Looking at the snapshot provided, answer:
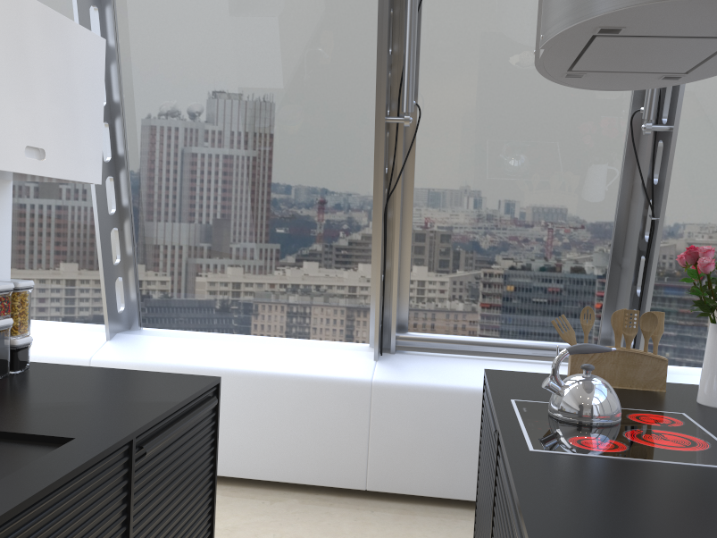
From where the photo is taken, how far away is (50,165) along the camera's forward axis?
96.9 inches

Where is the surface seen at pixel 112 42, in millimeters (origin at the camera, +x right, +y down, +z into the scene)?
(-1304, -1201, 4183)

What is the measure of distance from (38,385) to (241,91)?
86.5 inches

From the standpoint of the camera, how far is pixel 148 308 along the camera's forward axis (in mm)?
4700

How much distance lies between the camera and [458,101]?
409 centimetres

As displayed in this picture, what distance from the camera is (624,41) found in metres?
2.14

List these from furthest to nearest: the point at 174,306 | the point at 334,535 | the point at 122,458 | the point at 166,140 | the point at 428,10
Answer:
the point at 174,306
the point at 166,140
the point at 428,10
the point at 334,535
the point at 122,458

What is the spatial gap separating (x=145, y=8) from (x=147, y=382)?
7.61 feet

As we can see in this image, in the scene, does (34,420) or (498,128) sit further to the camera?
(498,128)

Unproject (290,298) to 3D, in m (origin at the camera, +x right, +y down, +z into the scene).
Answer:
(-0.39, 0.17, 4.56)

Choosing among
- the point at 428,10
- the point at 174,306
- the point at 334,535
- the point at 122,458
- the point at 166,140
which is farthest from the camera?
the point at 174,306

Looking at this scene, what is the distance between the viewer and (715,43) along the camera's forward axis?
83.3 inches

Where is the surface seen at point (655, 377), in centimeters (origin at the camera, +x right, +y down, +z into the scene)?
(112, 41, 302)

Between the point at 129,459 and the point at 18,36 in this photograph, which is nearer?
the point at 129,459

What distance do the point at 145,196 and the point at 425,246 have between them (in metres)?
1.60

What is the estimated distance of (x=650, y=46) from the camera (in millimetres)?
2174

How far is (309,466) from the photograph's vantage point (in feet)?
13.6

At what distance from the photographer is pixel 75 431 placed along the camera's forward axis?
6.54 feet

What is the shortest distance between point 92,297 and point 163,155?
3.32 feet

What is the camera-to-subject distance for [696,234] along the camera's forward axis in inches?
164

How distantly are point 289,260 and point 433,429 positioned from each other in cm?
124

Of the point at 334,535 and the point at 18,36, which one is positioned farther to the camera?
the point at 334,535

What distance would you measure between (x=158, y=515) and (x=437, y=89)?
2.63 meters
